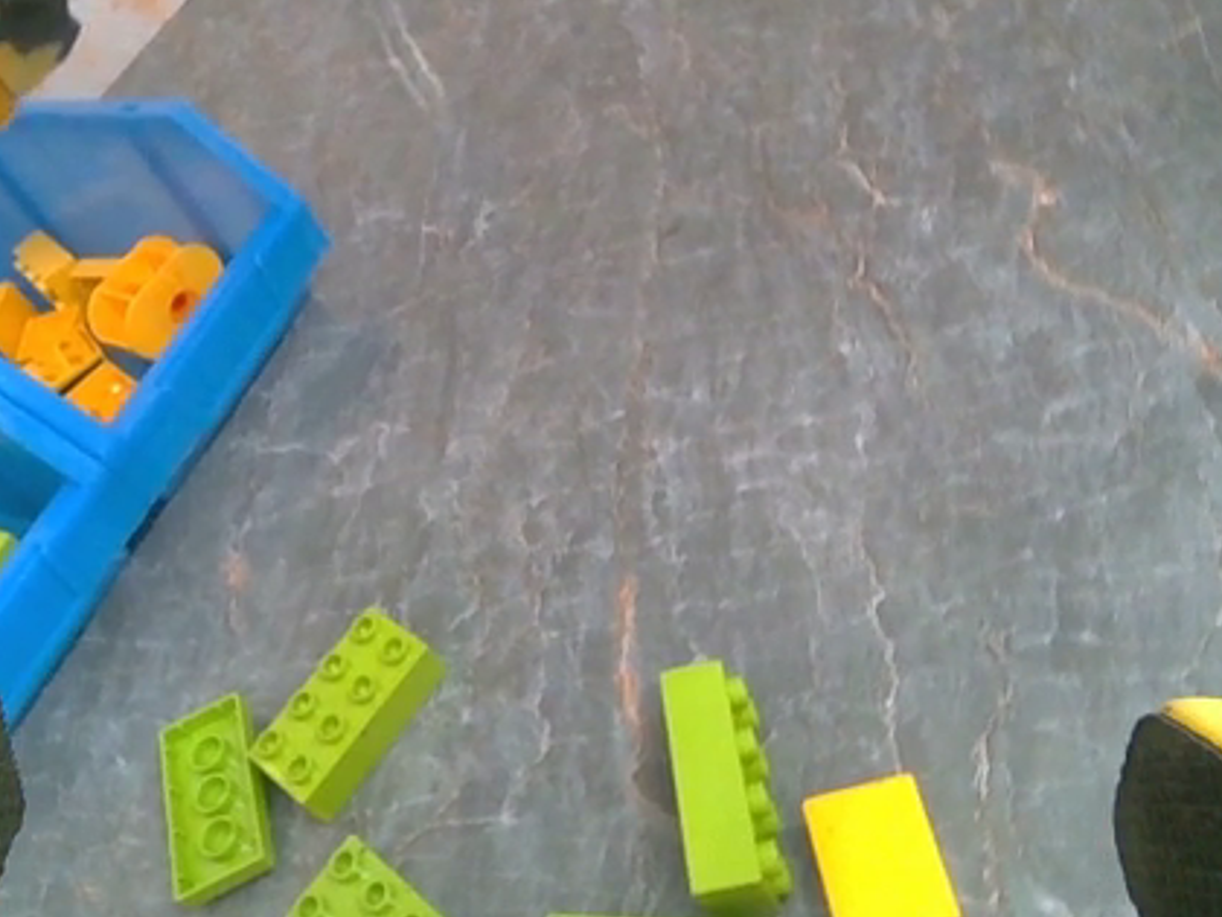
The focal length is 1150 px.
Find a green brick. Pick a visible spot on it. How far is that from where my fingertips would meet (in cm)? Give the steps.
Where the fingertips would meet: pixel (567, 749), depth ≈ 9.4 cm
Green brick: pixel (222, 848), depth ≈ 37.0 cm
Ahead = object depth - fingertip depth = 37.0 - 9.4 = 27.6 cm
Right of the fingertips ≈ -10.9 cm
Down from the fingertips ≈ 13.5 cm
Straight-line distance = √(ahead² + right² + down²) = √(27.6² + (-10.9)² + 13.5²) = 32.6 cm
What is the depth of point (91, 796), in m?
0.415
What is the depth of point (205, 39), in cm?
80.9
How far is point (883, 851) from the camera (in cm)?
30.4
